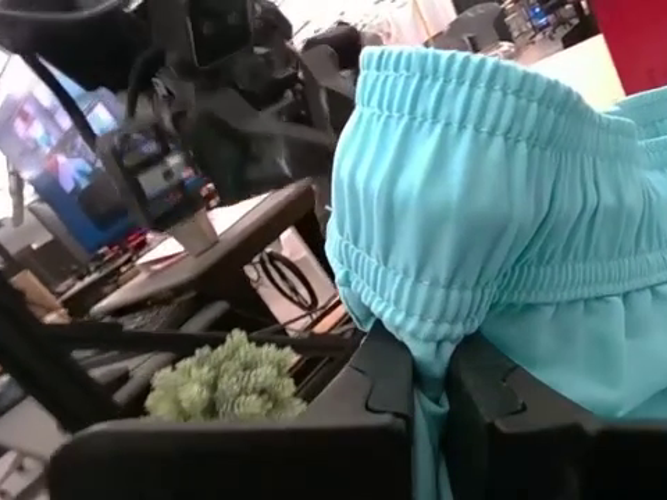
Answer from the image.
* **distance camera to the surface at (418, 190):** 0.079 m
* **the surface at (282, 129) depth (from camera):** 0.242 m
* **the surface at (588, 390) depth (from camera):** 0.103 m
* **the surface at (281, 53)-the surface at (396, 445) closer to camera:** the surface at (396, 445)
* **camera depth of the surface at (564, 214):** 0.090 m
